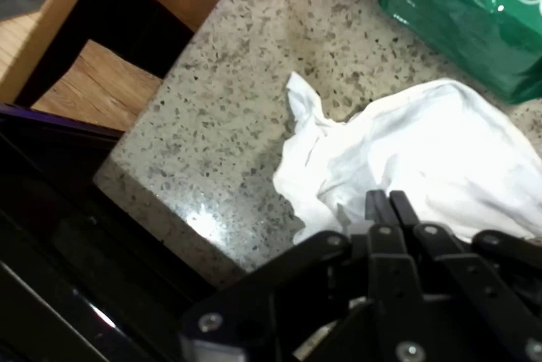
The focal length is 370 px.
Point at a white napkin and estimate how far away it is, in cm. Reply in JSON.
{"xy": [430, 145], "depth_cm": 18.4}
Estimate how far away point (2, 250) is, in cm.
15.0
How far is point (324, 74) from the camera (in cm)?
19.8
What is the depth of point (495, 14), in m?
0.140
